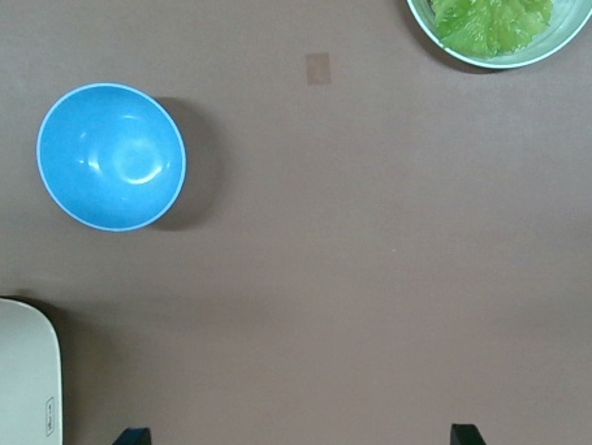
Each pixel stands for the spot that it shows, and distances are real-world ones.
Going straight from pixel column 590, row 223 to pixel column 575, row 409 covers 22 centimeters.
Pixel column 51, row 85 and pixel column 311, row 128 sit about 26 centimeters from each other.
The depth at pixel column 575, row 409 is 55 centimeters.
Looking through the camera, pixel column 575, row 168 is about 51 centimeters away.
In camera coordinates, pixel column 194, row 185 has a depth of 53 centimeters.
